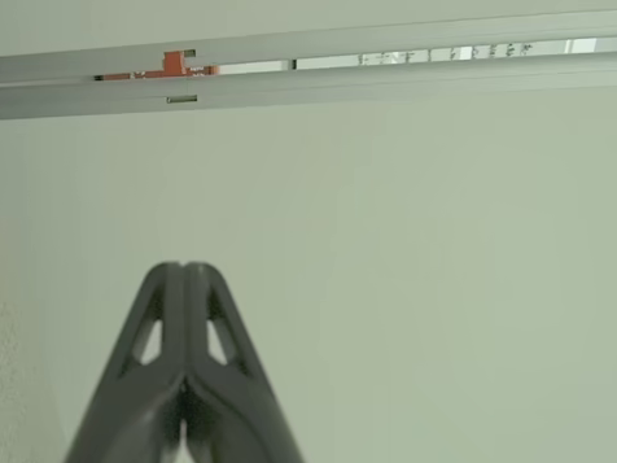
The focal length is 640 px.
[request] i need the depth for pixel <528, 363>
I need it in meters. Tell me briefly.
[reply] The depth of pixel <528, 363> is 1.002 m.
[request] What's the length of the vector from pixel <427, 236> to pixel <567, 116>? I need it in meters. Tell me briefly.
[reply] From pixel <427, 236> to pixel <567, 116> it is 0.206 m.
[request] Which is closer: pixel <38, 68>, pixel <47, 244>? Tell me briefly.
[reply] Of pixel <47, 244> and pixel <38, 68>, the one nearer the lens is pixel <38, 68>.
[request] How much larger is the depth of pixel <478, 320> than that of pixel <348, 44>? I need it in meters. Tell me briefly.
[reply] Along the optical axis, pixel <478, 320> is offset behind pixel <348, 44> by 0.224 m.
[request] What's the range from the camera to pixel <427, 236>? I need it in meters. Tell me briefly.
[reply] Seen from the camera, pixel <427, 236> lies at a depth of 0.865 m.
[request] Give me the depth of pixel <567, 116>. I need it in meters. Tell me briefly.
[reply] The range from the camera to pixel <567, 116> is 0.807 m.
